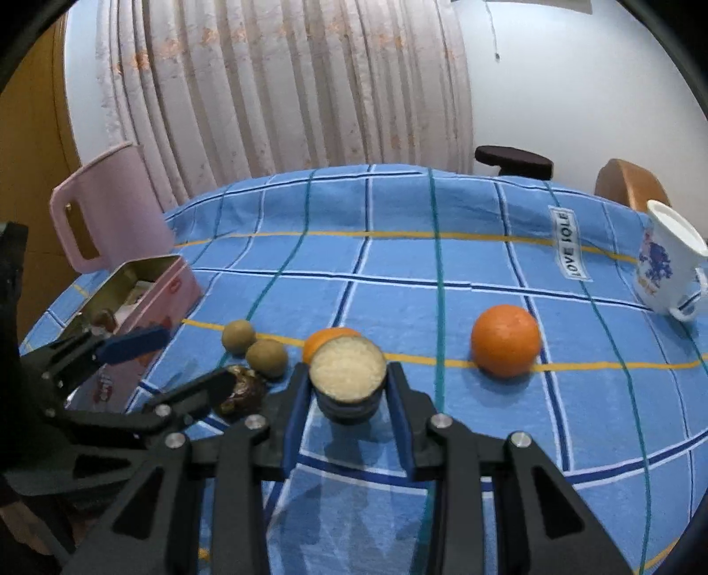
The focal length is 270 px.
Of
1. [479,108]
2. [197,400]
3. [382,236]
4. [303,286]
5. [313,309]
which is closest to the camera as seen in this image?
[197,400]

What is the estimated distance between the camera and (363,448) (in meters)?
0.128

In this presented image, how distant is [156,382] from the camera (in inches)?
7.00

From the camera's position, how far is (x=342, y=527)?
9.5 centimetres

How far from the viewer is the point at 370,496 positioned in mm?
107

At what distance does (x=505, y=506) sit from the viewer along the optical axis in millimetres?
48

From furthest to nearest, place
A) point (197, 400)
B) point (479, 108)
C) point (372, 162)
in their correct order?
1. point (479, 108)
2. point (372, 162)
3. point (197, 400)

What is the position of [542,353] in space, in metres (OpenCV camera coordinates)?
(0.135, 0.035, 0.148)

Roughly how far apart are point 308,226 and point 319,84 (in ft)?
3.747

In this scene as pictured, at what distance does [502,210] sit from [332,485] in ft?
0.942

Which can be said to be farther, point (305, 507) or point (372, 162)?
point (372, 162)

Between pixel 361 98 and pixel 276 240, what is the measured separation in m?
1.257

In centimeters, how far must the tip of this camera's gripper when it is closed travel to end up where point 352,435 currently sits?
3.6

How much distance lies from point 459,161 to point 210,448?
2422 millimetres

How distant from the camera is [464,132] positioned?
1771mm

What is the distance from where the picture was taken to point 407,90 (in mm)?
1284

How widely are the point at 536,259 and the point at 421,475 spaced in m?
0.251

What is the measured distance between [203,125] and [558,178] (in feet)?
8.212

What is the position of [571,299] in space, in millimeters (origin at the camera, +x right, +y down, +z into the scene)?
(201, -3, 178)

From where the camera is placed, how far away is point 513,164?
4.547 ft

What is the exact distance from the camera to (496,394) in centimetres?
13.6

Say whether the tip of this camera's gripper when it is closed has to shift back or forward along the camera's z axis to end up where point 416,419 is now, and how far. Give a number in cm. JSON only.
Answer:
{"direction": "back", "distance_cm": 5.1}

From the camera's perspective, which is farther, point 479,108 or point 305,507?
point 479,108

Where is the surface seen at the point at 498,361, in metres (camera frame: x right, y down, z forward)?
(0.087, 0.034, 0.135)

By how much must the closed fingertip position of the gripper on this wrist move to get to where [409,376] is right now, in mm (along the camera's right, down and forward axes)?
(38, 9, 29)

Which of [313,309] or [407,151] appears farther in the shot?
[407,151]

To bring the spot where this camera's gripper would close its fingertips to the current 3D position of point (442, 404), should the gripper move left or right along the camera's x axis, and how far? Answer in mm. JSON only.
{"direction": "right", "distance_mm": 54}
